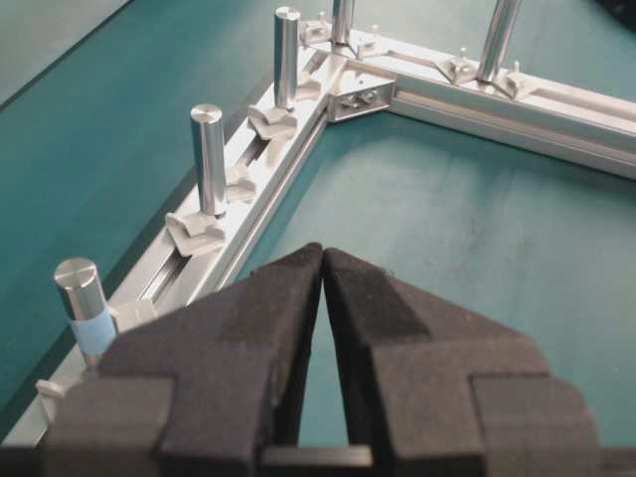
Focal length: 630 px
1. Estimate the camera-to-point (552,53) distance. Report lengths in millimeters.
Roughly 433 mm.
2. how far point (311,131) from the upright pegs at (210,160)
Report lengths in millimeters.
Roughly 103 mm.
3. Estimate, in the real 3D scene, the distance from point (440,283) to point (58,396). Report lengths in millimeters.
Roughly 167 mm.
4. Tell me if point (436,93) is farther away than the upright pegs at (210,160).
Yes.
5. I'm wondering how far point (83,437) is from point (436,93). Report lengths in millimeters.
Roughly 322 mm.
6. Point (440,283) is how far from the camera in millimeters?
Roughly 288 mm.
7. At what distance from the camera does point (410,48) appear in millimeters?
Roughly 370 mm.
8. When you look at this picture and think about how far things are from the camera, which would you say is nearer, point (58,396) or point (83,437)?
Point (83,437).
